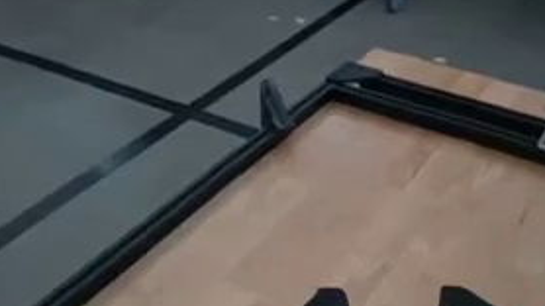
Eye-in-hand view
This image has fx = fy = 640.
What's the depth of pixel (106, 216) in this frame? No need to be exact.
187 centimeters

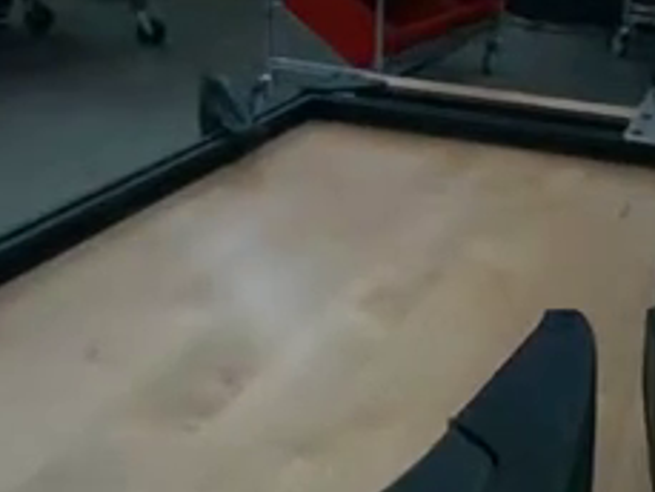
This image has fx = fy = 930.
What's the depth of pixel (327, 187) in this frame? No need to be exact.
70 centimeters

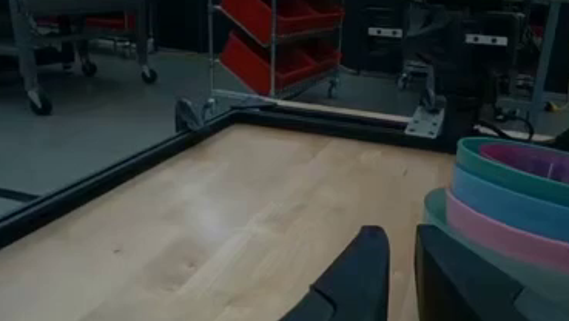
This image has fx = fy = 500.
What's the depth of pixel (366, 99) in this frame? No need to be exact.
401 centimeters

